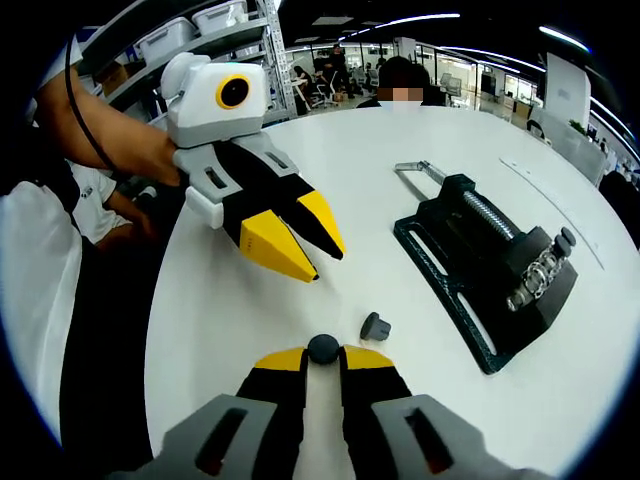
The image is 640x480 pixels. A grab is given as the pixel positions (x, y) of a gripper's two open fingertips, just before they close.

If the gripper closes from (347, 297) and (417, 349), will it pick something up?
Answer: Yes

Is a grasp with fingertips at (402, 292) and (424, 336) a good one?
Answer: No

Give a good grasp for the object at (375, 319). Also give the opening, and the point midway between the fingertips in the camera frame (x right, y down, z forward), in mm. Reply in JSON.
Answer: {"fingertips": [[364, 305], [383, 353]], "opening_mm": 36, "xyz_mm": [32, 52, 125]}

